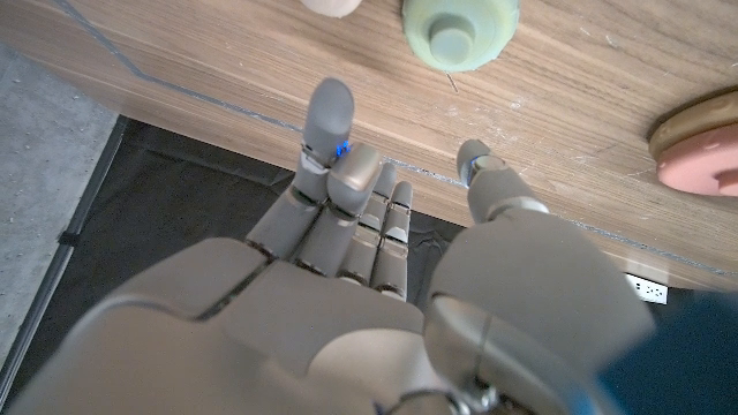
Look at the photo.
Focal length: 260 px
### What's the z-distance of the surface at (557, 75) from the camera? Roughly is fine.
176 millimetres, roughly.

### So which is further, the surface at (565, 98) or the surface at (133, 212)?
Probably the surface at (133, 212).

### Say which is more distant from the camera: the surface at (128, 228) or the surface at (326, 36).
It would be the surface at (128, 228).

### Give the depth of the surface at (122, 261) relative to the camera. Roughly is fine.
Its depth is about 548 millimetres.

